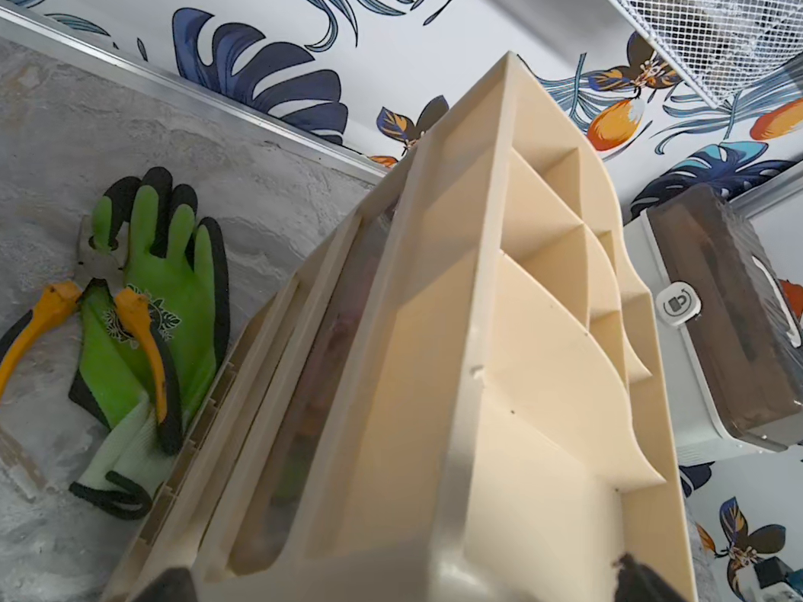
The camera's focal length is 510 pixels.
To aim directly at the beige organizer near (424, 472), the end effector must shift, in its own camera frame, up.
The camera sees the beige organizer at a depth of four inches.
